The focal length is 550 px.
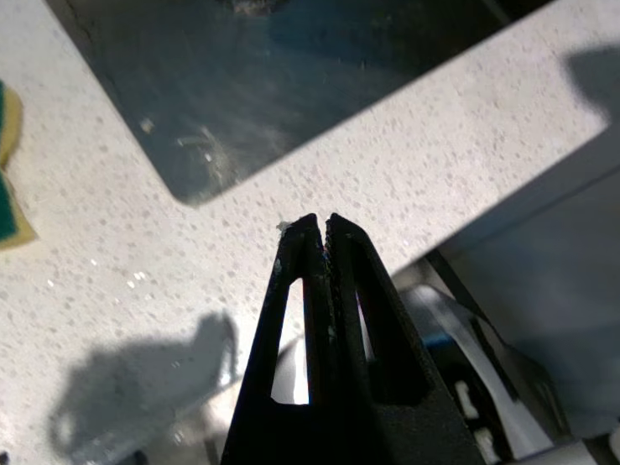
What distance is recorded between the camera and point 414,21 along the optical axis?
665 mm

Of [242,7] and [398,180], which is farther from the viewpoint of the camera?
[242,7]

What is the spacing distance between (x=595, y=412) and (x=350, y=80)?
713mm

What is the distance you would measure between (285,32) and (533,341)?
0.682 meters

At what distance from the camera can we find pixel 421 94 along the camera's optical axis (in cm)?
38.2

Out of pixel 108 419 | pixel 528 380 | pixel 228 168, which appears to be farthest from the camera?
pixel 528 380

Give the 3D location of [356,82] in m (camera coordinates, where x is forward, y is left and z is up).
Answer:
(0.628, -0.051, 0.169)

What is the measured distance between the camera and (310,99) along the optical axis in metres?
0.613

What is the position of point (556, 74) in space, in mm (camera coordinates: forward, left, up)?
(411, -179, 115)

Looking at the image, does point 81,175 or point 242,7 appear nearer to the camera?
point 81,175

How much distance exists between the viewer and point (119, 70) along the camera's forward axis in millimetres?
587

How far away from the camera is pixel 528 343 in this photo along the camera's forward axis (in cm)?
97.9

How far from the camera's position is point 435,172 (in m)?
0.364

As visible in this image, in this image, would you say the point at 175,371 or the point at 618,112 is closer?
the point at 175,371

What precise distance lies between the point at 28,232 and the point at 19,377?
3.33 inches

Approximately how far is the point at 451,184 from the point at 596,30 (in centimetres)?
19.1

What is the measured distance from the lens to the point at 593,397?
2.988 ft

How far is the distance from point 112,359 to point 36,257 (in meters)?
0.077

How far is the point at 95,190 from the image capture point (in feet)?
1.077

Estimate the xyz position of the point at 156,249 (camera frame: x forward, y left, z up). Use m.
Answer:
(0.317, 0.092, -0.011)

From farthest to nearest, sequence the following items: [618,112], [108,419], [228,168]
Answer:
[228,168] > [618,112] > [108,419]

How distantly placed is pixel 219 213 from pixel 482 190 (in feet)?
0.569

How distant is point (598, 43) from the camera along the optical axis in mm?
431
